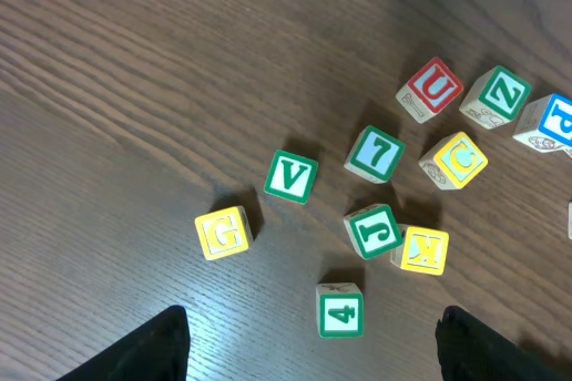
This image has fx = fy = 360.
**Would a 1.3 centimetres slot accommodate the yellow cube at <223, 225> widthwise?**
no

